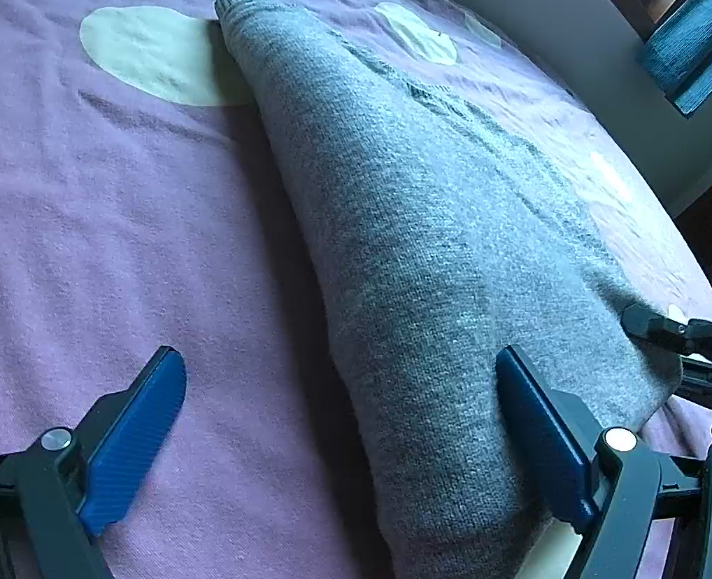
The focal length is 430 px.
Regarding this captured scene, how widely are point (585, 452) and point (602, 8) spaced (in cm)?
108.3

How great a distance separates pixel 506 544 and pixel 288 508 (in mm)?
59

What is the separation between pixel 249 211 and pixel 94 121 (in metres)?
0.074

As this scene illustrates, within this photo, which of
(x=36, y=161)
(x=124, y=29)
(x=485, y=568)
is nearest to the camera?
(x=485, y=568)

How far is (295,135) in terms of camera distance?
0.497ft

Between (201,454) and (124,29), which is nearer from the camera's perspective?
(201,454)

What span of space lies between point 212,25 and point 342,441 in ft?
0.769

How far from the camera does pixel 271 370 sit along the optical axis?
13.1 centimetres

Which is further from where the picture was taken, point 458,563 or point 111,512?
point 458,563

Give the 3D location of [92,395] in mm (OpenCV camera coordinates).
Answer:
(-68, 30, 95)

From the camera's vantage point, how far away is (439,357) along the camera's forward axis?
110 millimetres

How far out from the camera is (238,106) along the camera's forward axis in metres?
0.188

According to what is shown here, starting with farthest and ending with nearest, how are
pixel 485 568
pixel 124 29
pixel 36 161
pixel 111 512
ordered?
1. pixel 124 29
2. pixel 36 161
3. pixel 485 568
4. pixel 111 512

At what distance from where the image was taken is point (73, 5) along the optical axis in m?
0.157

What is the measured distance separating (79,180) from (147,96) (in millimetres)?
58

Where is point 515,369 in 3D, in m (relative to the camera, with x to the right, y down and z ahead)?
(0.043, 0.022, 0.109)

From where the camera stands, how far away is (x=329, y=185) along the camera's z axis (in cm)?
13.9

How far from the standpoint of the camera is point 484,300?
0.417 ft

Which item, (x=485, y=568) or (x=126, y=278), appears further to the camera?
(x=126, y=278)

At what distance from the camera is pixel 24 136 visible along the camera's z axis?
11.4cm

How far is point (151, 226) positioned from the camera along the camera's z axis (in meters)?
0.130

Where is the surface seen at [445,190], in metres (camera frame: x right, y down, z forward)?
(0.032, -0.034, 0.146)

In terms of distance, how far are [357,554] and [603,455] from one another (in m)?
0.076
